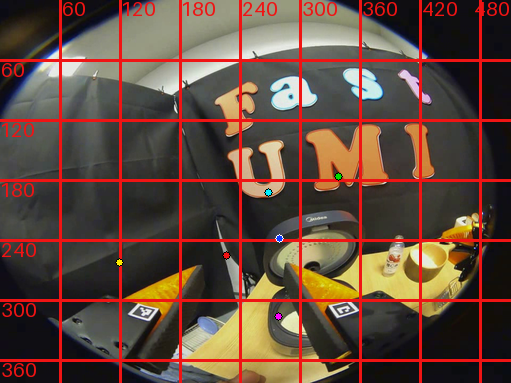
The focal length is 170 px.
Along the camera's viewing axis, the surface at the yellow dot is 44.0 centimeters out.
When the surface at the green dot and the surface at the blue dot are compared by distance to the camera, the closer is the surface at the blue dot.
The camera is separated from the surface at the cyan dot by 90.6 centimeters.
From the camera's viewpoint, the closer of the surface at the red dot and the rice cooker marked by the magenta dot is the rice cooker marked by the magenta dot.
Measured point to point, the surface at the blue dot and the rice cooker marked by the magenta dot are 25.4 centimeters apart.
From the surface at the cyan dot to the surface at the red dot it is 67.2 centimeters.
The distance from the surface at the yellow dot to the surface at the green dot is 100.2 centimeters.
